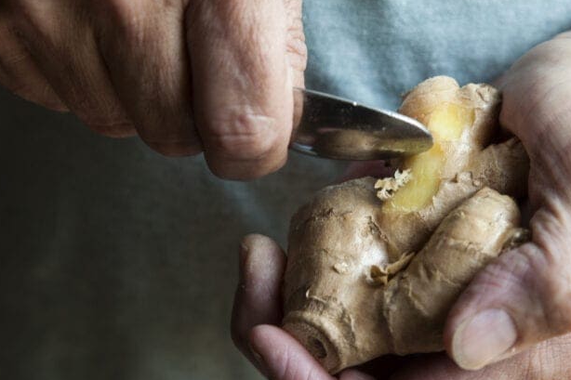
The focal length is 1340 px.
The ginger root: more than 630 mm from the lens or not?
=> nope
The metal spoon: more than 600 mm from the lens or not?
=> nope
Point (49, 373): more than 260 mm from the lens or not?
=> yep
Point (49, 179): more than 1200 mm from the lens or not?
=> nope
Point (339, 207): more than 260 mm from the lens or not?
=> yep
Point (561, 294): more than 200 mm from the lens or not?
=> yep
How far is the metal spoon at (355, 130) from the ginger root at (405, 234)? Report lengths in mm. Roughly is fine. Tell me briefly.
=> Straight line: 36 mm.
